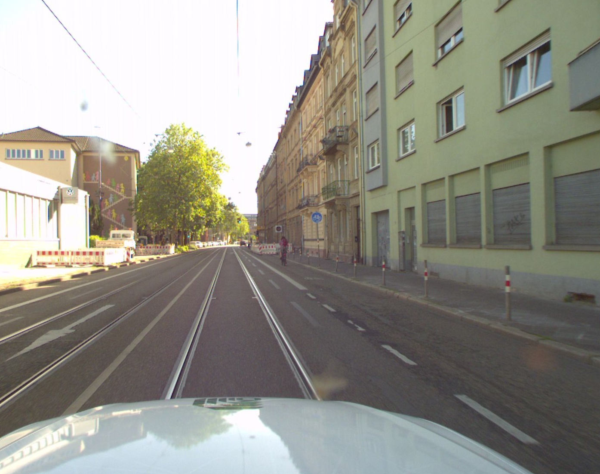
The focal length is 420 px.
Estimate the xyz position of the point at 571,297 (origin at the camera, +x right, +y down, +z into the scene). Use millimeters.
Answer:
(5835, 1335, 10584)

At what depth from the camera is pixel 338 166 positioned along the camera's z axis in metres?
29.9

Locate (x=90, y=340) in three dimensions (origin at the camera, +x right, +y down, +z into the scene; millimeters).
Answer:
(-3345, 1621, 6112)

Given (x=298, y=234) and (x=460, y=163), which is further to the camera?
(x=298, y=234)

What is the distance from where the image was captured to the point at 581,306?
383 inches

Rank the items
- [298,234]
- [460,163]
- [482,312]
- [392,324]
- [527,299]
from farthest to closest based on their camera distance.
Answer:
1. [298,234]
2. [460,163]
3. [527,299]
4. [482,312]
5. [392,324]

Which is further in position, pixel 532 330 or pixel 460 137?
pixel 460 137

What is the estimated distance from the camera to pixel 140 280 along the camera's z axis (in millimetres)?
15980

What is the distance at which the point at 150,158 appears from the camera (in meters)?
50.0

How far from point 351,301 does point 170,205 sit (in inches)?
1742

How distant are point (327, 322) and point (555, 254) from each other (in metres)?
6.08

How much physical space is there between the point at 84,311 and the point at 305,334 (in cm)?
508

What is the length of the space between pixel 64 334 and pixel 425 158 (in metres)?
14.5

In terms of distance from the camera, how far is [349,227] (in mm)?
27007

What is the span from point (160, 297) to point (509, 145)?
10.2 metres

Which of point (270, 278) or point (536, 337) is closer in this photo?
point (536, 337)

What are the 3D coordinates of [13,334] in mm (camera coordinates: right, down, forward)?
(-4818, 1635, 6250)

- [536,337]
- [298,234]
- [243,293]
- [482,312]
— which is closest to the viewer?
[536,337]

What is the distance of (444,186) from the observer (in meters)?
15.9

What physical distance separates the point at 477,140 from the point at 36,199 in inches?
987

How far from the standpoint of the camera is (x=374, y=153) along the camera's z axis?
883 inches

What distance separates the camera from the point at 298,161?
45.2m

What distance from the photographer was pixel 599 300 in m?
9.81
